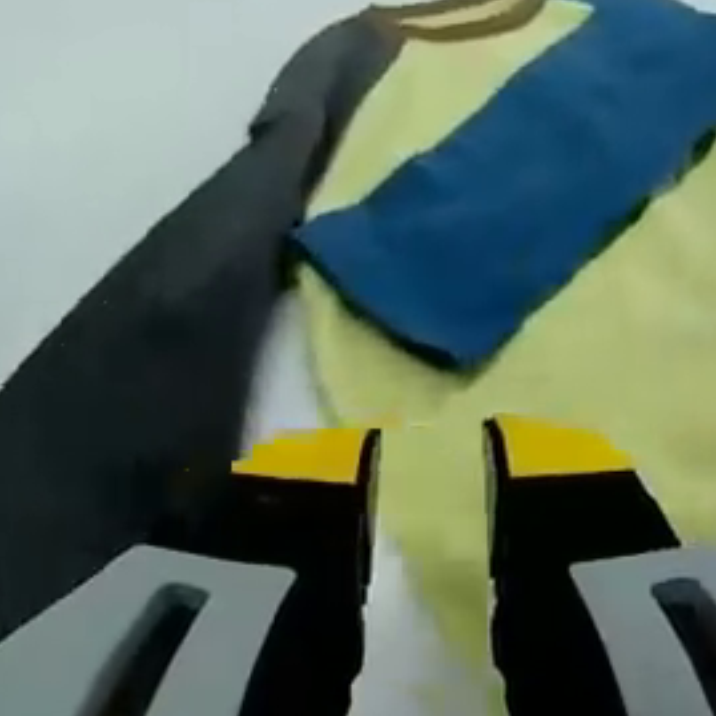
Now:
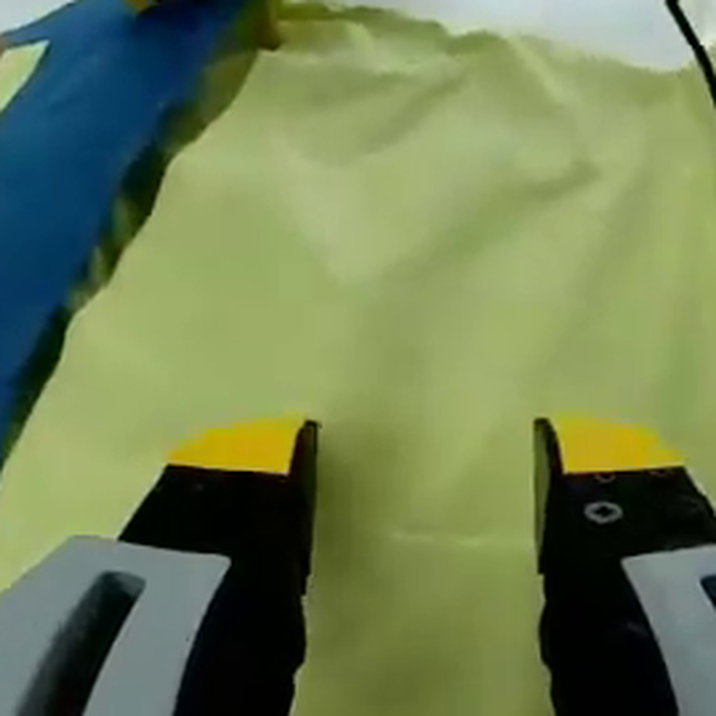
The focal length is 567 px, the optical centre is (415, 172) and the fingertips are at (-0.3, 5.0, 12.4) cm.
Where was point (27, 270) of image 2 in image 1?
[623, 158]
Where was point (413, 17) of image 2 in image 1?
out of view
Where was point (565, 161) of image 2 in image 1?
out of view
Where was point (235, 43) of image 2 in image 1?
out of view
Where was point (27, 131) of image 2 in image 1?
[601, 65]
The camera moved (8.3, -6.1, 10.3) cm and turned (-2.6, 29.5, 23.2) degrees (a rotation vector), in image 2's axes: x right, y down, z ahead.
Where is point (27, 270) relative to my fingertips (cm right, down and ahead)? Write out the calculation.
Match in image 1: (623, 158)
Lens distortion: too large to triangulate
Depth ~ 16.0 cm
Right of the camera ~ -13.4 cm
Down from the camera ~ 3.4 cm
Offset = (right, down, depth) - fingertips = (-13.4, 3.4, 16.0) - (-0.3, 5.0, 12.4) = (-13.1, -1.6, 3.6) cm
Between the fingers? no
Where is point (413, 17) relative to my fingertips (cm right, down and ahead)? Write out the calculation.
Match in image 1: out of view, so can't triangulate
Depth ~ 26.5 cm
Right of the camera ~ -0.1 cm
Down from the camera ~ -7.4 cm
Offset = (right, down, depth) - fingertips = (-0.1, -7.4, 26.5) - (-0.3, 5.0, 12.4) = (0.2, -12.4, 14.1) cm
Between the fingers? no
